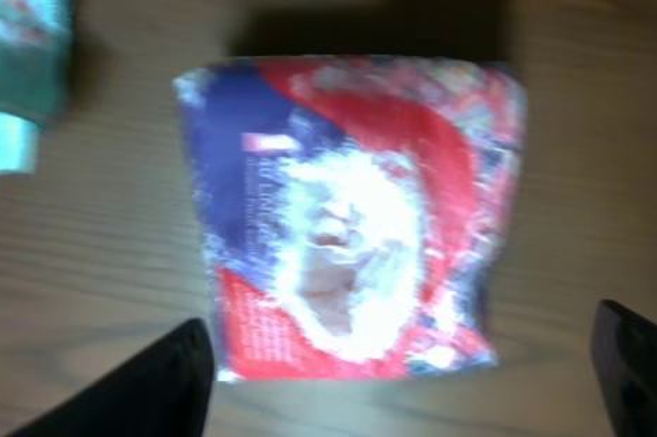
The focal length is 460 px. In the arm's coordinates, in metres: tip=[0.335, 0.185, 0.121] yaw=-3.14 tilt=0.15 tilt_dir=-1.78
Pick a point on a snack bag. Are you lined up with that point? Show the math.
Snack bag: pixel (355, 156)
Where the gripper would land: (383, 227)
Error right in the image ≈ -0.010 m
Error up in the image ≈ 0.026 m
Image right, in the arm's axes = (cos(yaw), sin(yaw)) = (cos(-3.14), sin(-3.14)) = (-1.000, -0.002)
Image up, in the arm's axes = (-sin(yaw), cos(yaw)) = (0.002, -1.000)
Move = error right × image right + error up × image up = -0.010 × (-1.000, -0.002) + 0.026 × (0.002, -1.000) = (0.010, -0.026) m
Target = tip + move = (0.335, 0.185) + (0.010, -0.026) = (0.345, 0.159) m
Length of the move = √(0.010² + (-0.026)²) = 0.028 m
Lined up (within 0.02 m)? 0.028 ≥ 0.02, so no
